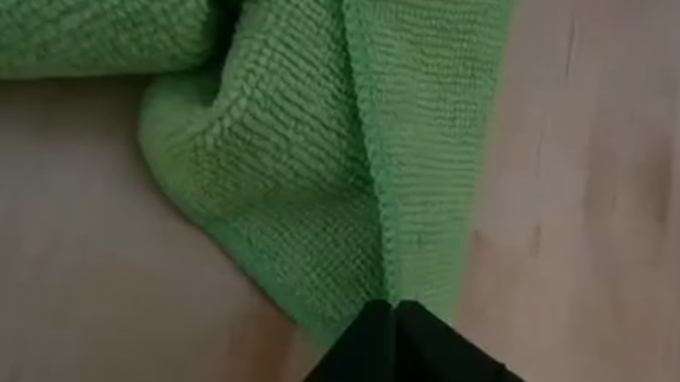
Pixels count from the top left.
1. Straight-line distance, the point at x=24, y=234 to the point at x=82, y=191? [mm] Reply in plain English.
About 13 millimeters, straight-line.
2. Checking: how far is the point at x=9, y=162 from my camera right now? [mm] Reply in plain English.
The point at x=9, y=162 sits about 102 millimeters away.
3. The point at x=82, y=191 — depth? [mm] Reply in plain English.
The point at x=82, y=191 sits about 107 millimeters away.
4. Quick one: depth of the point at x=44, y=97? [mm] Reply in plain English.
Looks like 106 millimeters.
5. How far away does the point at x=24, y=234 sit from the point where this was shot? [mm] Reply in plain English.
101 millimeters from the camera.
